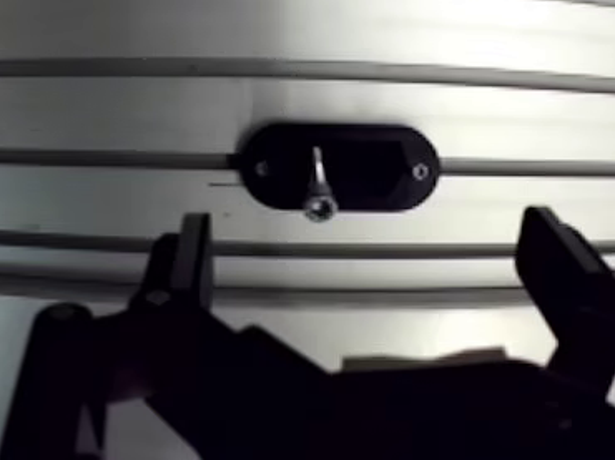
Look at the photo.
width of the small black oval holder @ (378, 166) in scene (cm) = 4.4
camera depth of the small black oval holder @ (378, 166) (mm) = 317
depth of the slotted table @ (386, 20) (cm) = 31.7
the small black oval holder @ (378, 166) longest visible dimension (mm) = 107
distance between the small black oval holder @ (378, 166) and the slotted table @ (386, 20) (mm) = 75
